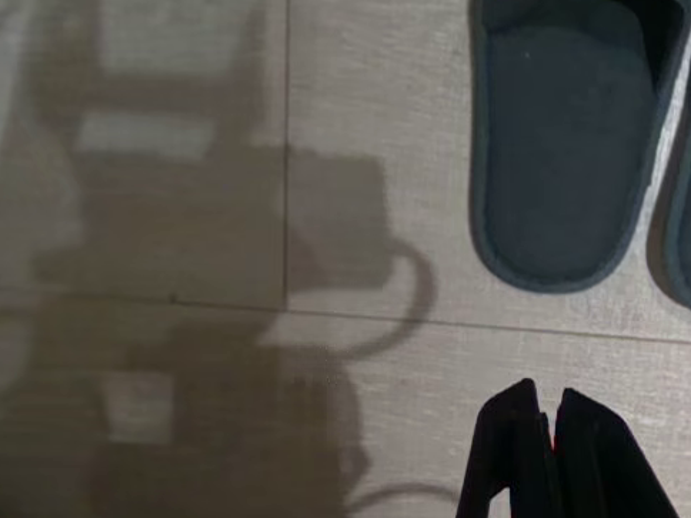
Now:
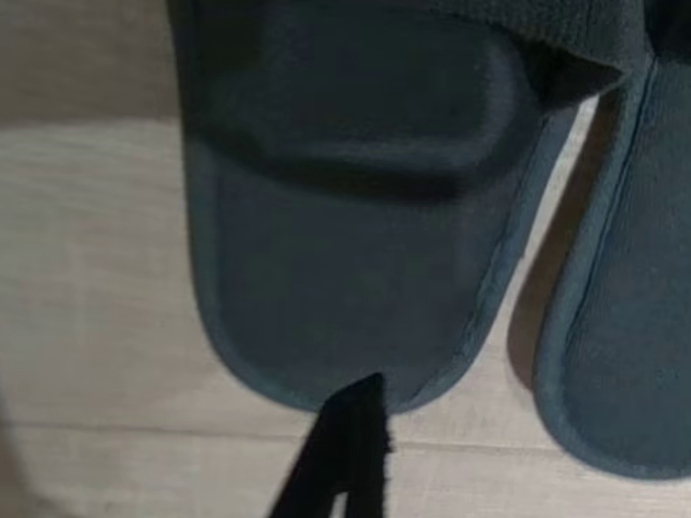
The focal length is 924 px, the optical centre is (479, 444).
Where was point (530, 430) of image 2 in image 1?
[664, 322]
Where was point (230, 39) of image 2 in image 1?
[503, 63]
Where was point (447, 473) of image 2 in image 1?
[612, 358]
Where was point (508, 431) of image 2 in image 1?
[651, 324]
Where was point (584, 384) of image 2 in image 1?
out of view
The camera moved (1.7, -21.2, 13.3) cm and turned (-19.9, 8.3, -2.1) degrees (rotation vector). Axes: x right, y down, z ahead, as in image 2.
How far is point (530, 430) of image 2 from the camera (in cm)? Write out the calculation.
In image 1: (664, 322)
Lens distortion: small
With the camera's turn undone = (664, 322) rotated by (19.9, -8.3, 2.1) degrees = (551, -24)
Disparity in y = -24 - 430 = -454 px
Pixels from centre = -24 - 444 = -468 px
Depth = (focal length * move down - pixels from centre * move ahead) / disparity = (924 * (-21.2) - (-468) * 13.3) / (-454) = (-19588.8 - (-6224.4)) / (-454) = -13364.4 / (-454) = 29.4 cm
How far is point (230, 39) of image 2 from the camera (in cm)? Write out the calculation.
In image 1: (503, 63)
Lens distortion: small
With the camera's turn undone = (503, 63) rotated by (19.9, -8.3, 2.1) degrees = (381, -403)
Disparity in y = -403 - 39 = -442 px
Pixels from centre = -403 - 444 = -847 px
Depth = (focal length * move down - pixels from centre * move ahead) / disparity = (924 * (-21.2) - (-847) * 13.3) / (-442) = (-19588.8 - (-11265.1)) / (-442) = -8323.7 / (-442) = 18.8 cm
